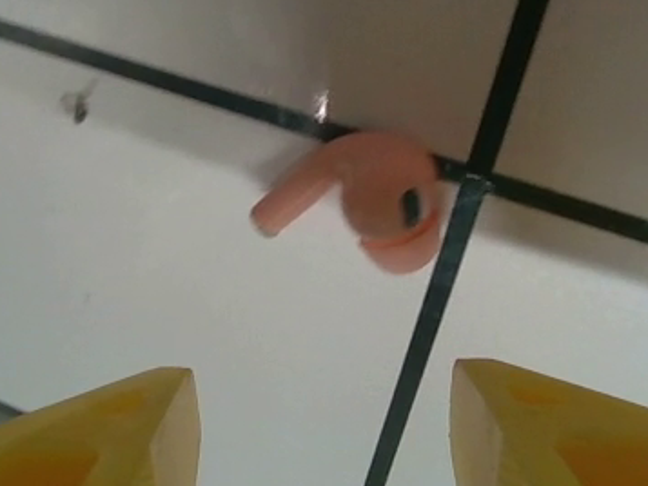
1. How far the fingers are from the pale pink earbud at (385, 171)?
0.033 m
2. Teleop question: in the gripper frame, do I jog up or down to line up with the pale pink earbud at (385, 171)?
up
